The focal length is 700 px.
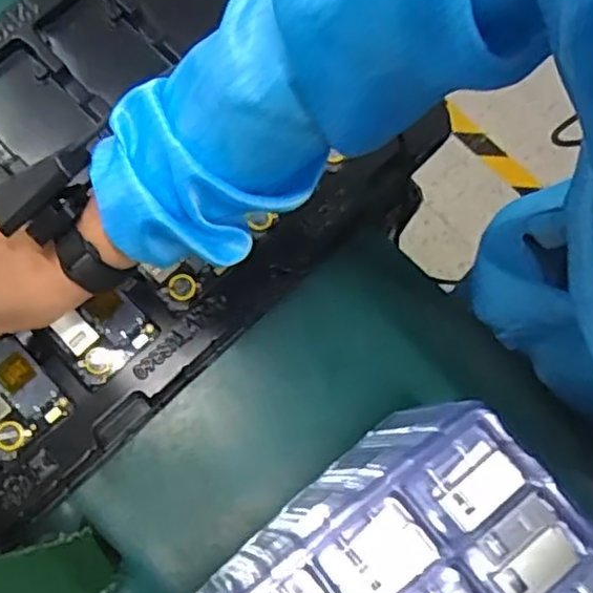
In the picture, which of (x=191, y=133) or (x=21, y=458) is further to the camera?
(x=21, y=458)

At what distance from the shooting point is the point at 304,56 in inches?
11.91

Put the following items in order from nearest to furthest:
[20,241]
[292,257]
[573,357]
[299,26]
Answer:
1. [299,26]
2. [20,241]
3. [573,357]
4. [292,257]

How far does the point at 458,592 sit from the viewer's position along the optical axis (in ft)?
1.32

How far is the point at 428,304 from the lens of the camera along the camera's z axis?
56.0cm

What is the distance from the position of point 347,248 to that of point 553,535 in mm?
248

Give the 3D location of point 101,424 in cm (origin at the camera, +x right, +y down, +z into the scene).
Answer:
(-14.2, 9.3, 48.6)

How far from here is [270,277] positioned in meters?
0.54

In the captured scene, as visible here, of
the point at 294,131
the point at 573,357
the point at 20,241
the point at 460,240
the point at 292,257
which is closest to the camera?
the point at 294,131

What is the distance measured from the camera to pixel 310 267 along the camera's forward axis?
54.5 cm

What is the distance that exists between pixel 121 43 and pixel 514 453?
0.44 metres

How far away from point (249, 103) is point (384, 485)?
0.719ft

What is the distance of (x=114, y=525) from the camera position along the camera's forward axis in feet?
1.57

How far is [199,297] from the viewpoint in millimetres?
527

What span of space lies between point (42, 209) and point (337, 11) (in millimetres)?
220

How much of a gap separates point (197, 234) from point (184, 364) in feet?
0.46

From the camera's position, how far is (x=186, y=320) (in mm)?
519

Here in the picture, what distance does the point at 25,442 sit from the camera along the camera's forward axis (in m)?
0.48

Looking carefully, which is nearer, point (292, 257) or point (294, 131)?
point (294, 131)

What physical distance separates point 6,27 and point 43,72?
50mm

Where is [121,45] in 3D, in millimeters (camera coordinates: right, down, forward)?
(-152, -215, 586)

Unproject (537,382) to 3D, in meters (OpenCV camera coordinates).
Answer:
(0.170, 0.063, 0.538)

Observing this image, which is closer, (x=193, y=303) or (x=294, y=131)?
(x=294, y=131)
